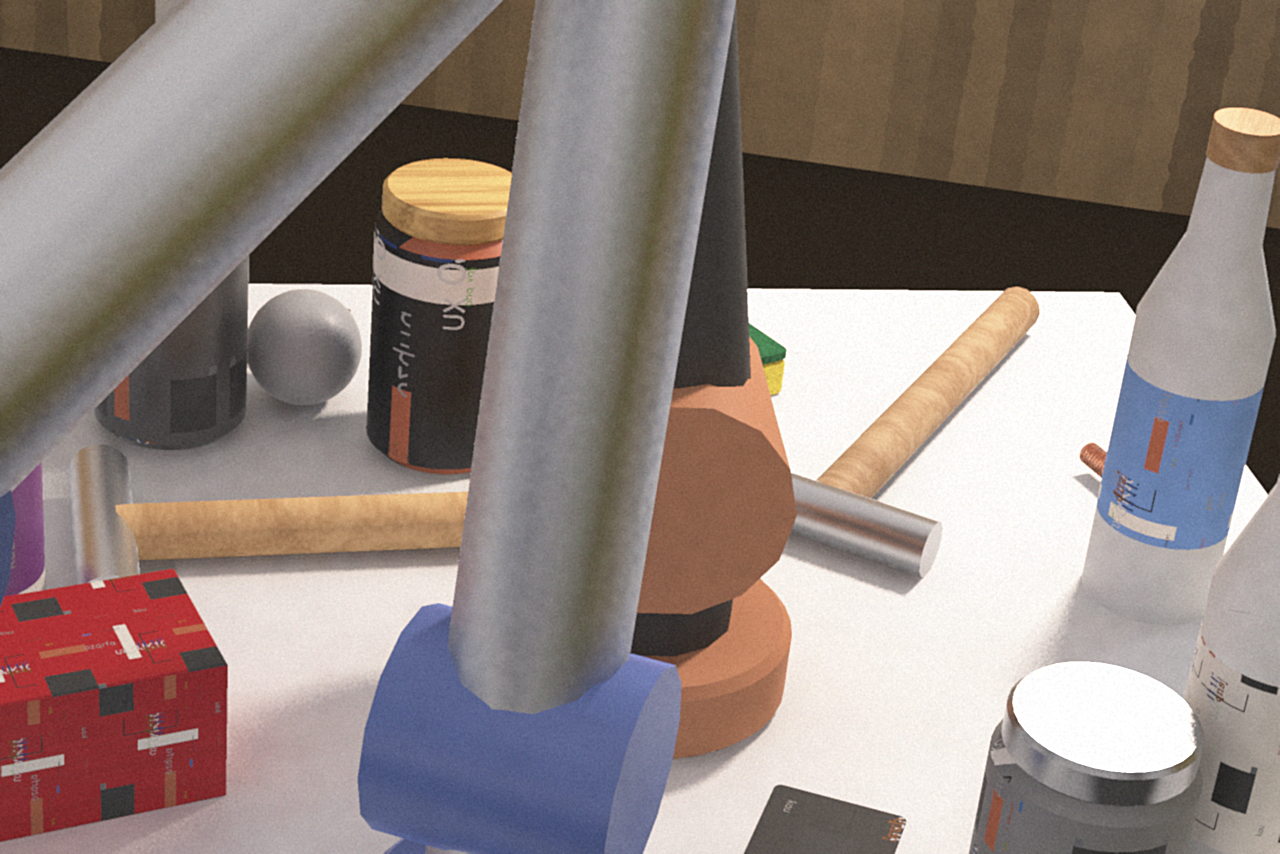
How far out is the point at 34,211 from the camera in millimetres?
633

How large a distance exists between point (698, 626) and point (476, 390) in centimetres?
20.9

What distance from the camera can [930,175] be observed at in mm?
3473

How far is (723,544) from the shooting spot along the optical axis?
966 millimetres

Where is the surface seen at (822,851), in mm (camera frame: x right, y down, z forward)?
(70, 163, 962)

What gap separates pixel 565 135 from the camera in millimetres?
747

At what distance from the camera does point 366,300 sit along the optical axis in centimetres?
134.1

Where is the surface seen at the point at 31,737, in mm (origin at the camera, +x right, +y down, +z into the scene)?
(-220, 112, 907)

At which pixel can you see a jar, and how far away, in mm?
(1090,766), 856 mm

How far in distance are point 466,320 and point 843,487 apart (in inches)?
7.50

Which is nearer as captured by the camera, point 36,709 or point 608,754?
point 608,754

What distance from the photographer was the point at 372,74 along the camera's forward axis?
66.7 centimetres

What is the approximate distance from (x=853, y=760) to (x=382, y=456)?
11.88 inches

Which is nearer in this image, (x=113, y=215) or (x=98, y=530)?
(x=113, y=215)

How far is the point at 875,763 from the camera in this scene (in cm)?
101.6

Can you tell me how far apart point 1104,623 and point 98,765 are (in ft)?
1.495

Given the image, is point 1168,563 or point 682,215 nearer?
point 682,215

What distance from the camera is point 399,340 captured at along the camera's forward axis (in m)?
1.154
